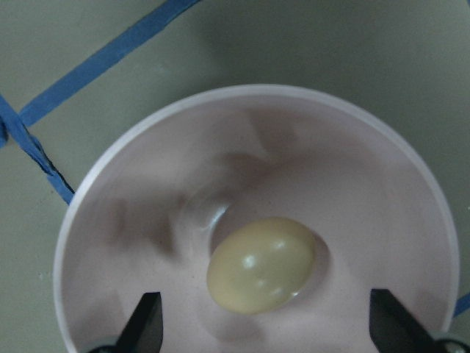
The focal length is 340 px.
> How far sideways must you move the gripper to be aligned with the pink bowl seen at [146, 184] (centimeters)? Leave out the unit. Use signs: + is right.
-5.2
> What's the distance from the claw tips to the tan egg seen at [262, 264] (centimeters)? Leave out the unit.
1.7
